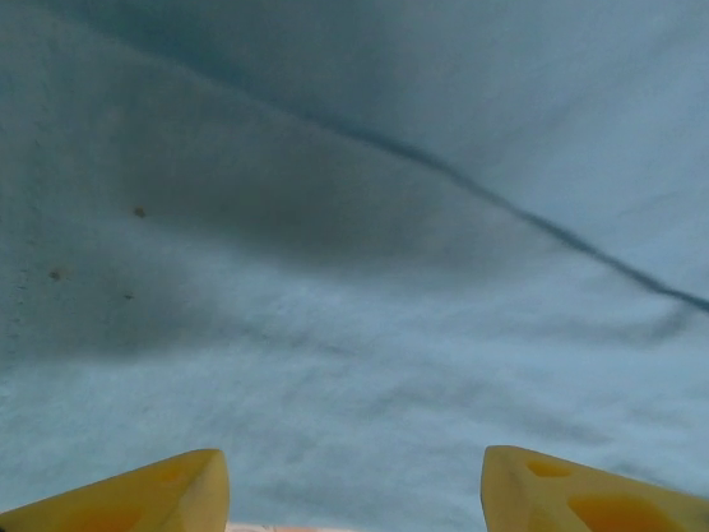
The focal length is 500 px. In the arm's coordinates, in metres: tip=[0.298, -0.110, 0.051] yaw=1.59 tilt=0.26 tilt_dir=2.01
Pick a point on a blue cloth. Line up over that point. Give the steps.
Blue cloth: pixel (212, 236)
Going straight down, the gripper lands at: (318, 370)
Gap right in the picture ≈ -0.023 m
Gap up in the picture ≈ 0.037 m
Picture right, in the arm's axes = (cos(yaw), sin(yaw)) = (cos(1.59), sin(1.59)) = (-0.019, 1.000)
Picture up, in the arm's axes = (-sin(yaw), cos(yaw)) = (-1.000, -0.019)
Move = gap right × picture right + gap up × picture up = -0.023 × (-0.019, 1.000) + 0.037 × (-1.000, -0.019) = (-0.037, -0.024) m
New position = tip + move = (0.298, -0.110) + (-0.037, -0.024) = (0.261, -0.134) m
Length of the move = √((-0.037)² + (-0.024)²) = 0.044 m
Lined up before the move (within 0.02 m)? 0.044 ≥ 0.02, so no
